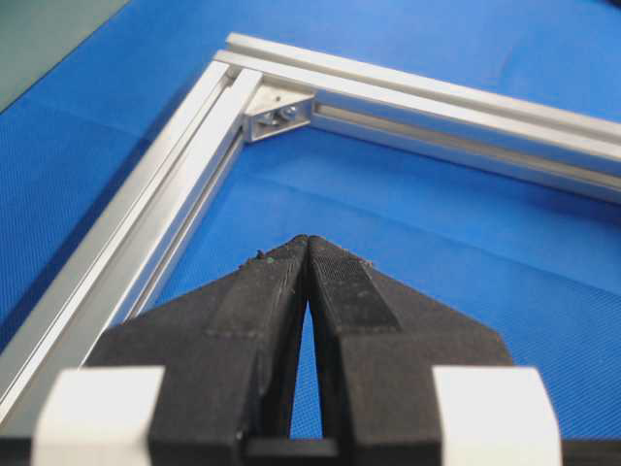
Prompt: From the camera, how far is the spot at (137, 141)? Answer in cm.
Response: 32.3 cm

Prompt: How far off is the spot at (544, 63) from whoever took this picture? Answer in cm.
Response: 39.4 cm

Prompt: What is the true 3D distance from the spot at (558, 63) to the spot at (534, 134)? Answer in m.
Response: 0.120 m

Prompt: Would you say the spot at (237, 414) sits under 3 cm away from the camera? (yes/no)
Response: no

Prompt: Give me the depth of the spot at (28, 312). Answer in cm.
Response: 25.3 cm

